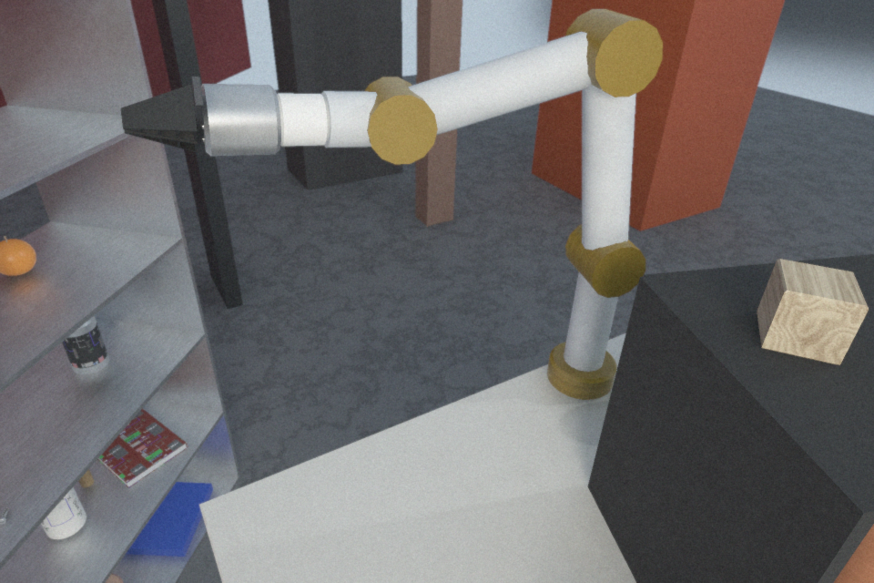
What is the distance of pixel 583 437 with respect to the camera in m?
0.69

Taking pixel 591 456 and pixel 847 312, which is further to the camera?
pixel 591 456

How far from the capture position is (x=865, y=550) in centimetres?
47.8

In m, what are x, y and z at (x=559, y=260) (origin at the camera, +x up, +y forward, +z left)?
(0.125, 2.403, -0.503)

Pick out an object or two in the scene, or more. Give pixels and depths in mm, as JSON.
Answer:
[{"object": "cube", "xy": [810, 311], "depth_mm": 383}]

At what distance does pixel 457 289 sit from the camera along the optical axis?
2.20 metres

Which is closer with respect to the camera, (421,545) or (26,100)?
(421,545)

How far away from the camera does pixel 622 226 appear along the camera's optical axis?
627mm

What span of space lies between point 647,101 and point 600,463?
219.3 cm

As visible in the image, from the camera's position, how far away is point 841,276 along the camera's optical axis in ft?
1.31

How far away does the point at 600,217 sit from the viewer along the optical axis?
620mm

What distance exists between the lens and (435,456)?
0.66 m

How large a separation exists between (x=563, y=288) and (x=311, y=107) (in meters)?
1.82

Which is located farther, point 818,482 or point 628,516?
point 628,516

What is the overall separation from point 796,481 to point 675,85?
2.29m

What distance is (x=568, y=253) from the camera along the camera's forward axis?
694mm

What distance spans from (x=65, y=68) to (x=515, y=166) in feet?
8.55

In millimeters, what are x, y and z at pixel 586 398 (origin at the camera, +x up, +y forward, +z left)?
(-134, 735, -188)
